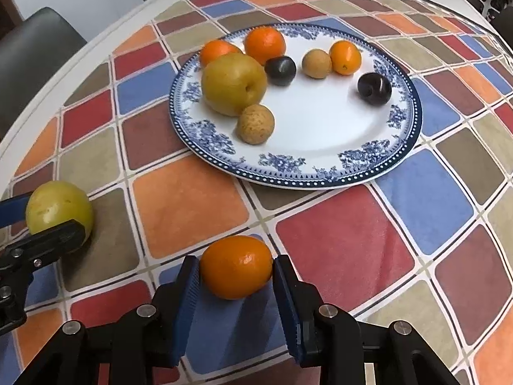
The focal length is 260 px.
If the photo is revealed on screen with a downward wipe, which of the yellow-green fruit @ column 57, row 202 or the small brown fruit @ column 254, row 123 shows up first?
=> The small brown fruit.
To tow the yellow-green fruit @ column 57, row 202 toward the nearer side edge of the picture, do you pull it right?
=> No.
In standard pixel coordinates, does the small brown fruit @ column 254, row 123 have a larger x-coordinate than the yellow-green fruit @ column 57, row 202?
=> Yes.
